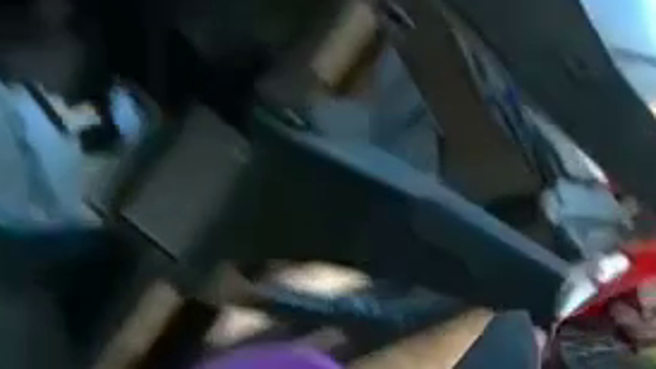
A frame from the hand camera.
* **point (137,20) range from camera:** 12.2 centimetres
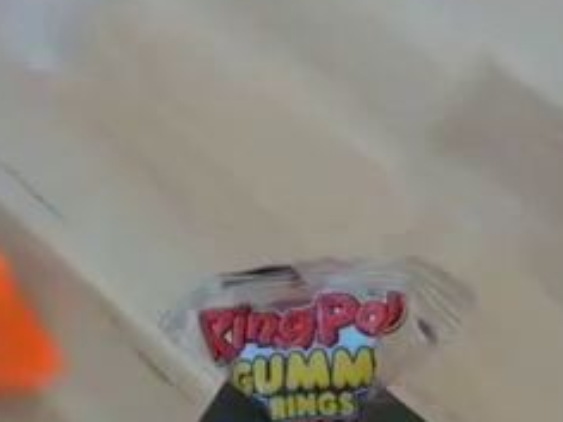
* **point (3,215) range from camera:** 28.3 centimetres
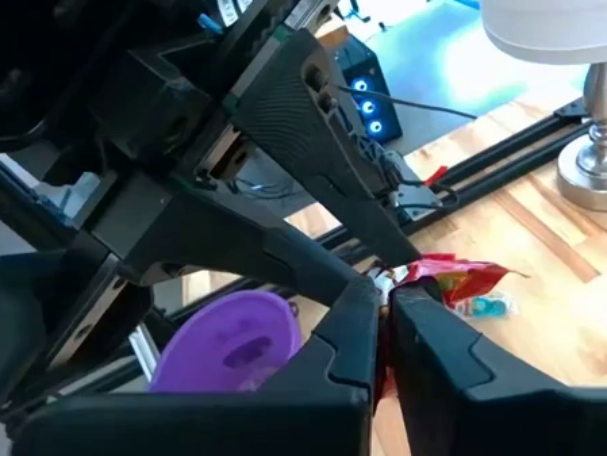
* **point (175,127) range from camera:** 11.4 centimetres
